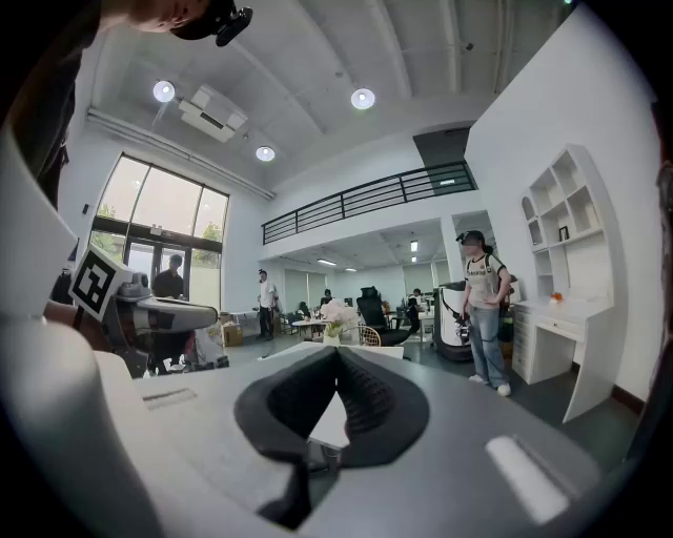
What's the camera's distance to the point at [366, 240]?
approx. 4.66 meters
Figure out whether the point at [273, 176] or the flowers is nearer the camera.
the flowers
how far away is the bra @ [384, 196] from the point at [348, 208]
not found
